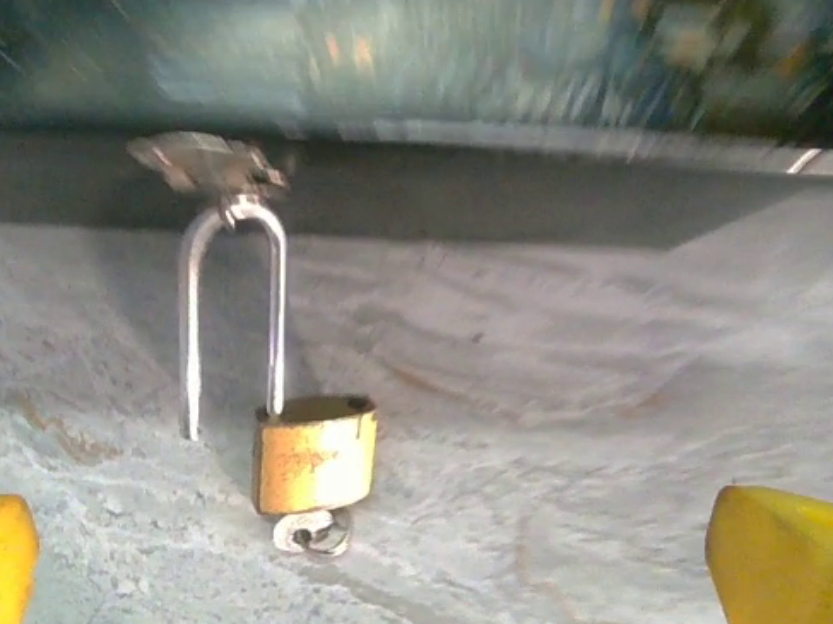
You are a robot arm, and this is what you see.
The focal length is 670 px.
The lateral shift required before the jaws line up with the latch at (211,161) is 3 centimetres left.
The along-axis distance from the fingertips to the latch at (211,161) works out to 4 centimetres.
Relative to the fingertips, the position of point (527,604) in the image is lower.
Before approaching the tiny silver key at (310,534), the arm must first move 1 centimetre left and 7 centimetres down.
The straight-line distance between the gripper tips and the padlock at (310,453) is 7 centimetres.
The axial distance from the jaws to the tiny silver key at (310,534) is 6 centimetres.
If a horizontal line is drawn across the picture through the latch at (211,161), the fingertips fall below it.
